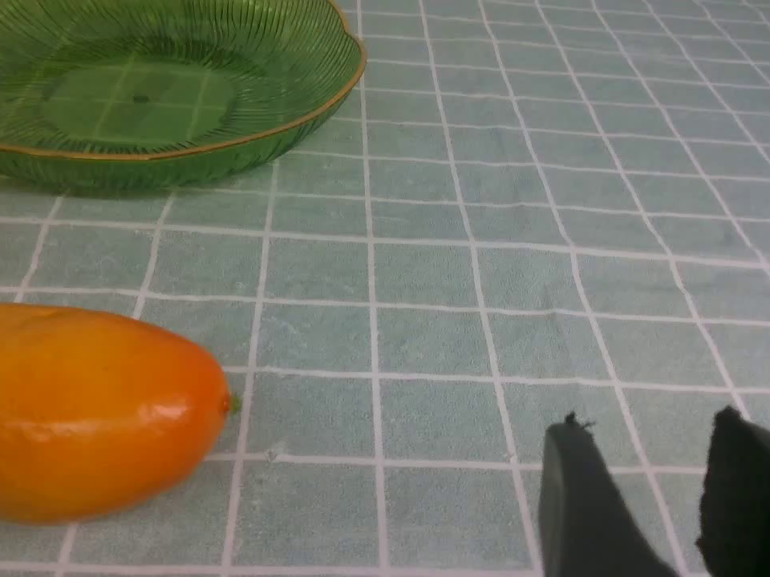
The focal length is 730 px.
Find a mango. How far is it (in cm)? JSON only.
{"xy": [22, 408], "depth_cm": 19.0}
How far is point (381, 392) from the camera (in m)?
0.272
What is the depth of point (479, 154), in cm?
40.3
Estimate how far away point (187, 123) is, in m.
0.399
